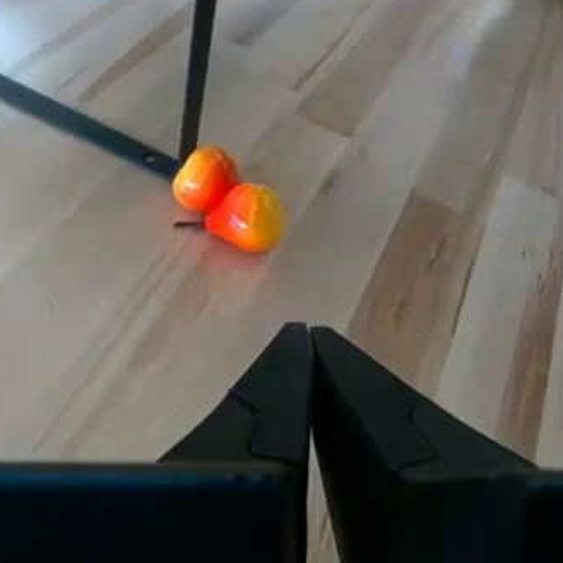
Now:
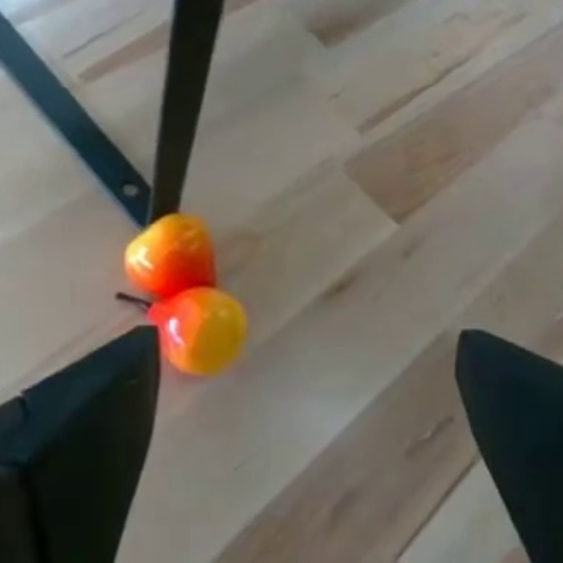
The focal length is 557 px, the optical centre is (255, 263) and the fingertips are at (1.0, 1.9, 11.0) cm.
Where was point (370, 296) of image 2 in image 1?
[351, 185]
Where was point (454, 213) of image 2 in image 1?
[381, 123]
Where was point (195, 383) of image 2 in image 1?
[262, 261]
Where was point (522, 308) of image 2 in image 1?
[456, 166]
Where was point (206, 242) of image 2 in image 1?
[231, 161]
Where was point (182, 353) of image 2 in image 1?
[249, 232]
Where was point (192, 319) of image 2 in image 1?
[248, 203]
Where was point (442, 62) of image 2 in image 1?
[328, 40]
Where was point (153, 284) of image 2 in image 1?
[203, 200]
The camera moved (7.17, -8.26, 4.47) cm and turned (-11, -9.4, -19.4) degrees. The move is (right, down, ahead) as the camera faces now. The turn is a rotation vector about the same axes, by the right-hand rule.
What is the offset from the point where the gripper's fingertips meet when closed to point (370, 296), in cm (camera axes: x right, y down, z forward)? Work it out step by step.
In image 1: (351, 185)
Lens distortion: small
Without the rotation = (351, 185) rotated by (11, 9.4, 19.4) degrees = (495, 124)
Parallax in y = 124 - 296 = -172 px
Pixels from centre = 124 - 263 = -139 px
Depth = (focal length * move down - pixels from centre * move ahead) / parallax = (557 * (-8.26) - (-139) * 4.47) / (-172) = (-4600.82 - (-621.33)) / (-172) = -3979.49 / (-172) = 23.1 cm
Right of the camera = (x - centre x) * depth / focal length = (370 - 255) * 23.1 / 557 = 4.8 cm
Down from the camera = (y - centre y) * depth / focal length = (296 - 263) * 23.1 / 557 = 1.4 cm
From the fingertips = (right, down, depth) - fingertips = (4.8, 1.4, 23.1) - (1.0, 1.9, 11.0) = (3.8, -0.5, 12.1) cm
Is that point where the fingertips would close? no
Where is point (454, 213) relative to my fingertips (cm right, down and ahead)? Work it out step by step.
In image 1: (381, 123)
Lens distortion: small
Without the rotation = (381, 123) rotated by (11, 9.4, 19.4) degrees = (557, 66)
Parallax in y = 66 - 213 = -147 px
Pixels from centre = 66 - 263 = -197 px
Depth = (focal length * move down - pixels from centre * move ahead) / parallax = (557 * (-8.26) - (-197) * 4.47) / (-147) = (-4600.82 - (-880.59)) / (-147) = -3720.23 / (-147) = 25.3 cm
Right of the camera = (x - centre x) * depth / focal length = (454 - 255) * 25.3 / 557 = 9.0 cm
Down from the camera = (y - centre y) * depth / focal length = (213 - 263) * 25.3 / 557 = -2.3 cm
From the fingertips = (right, down, depth) - fingertips = (9.0, -2.3, 25.3) - (1.0, 1.9, 11.0) = (8.0, -4.2, 14.3) cm
Is that point where the fingertips would close? no
